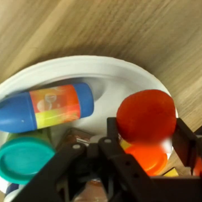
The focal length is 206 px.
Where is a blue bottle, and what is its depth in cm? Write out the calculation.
Pixel: (22, 112)
Endpoints: (17, 94), (24, 132)
Apparent span = sqrt((24 - 17)^2 + (132 - 94)^2) = 39 px
Physical span: about 3.2 cm
Depth = focal length * physical span / apparent span = 206 * 3.2 / 39 = 16.9 cm
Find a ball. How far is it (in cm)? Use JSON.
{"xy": [147, 116], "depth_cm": 14.8}
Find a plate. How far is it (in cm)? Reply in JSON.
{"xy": [84, 65], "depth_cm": 17.1}
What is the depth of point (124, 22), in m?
0.18
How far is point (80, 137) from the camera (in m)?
0.22
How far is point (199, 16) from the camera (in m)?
0.19
